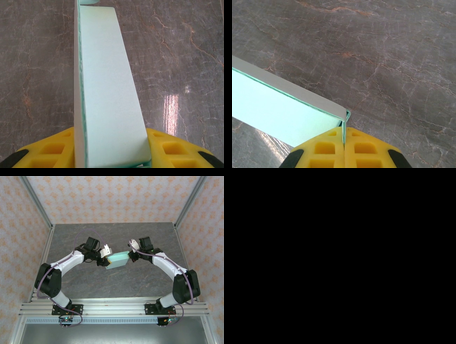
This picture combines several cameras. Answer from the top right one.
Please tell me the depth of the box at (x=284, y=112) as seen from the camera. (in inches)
3.8in
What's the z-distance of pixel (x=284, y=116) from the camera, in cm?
9.7cm
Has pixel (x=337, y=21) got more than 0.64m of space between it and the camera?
no
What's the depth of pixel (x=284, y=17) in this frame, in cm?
30.1cm
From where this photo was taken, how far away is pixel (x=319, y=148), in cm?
7.1cm
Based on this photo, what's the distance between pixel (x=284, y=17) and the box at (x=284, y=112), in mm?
280mm
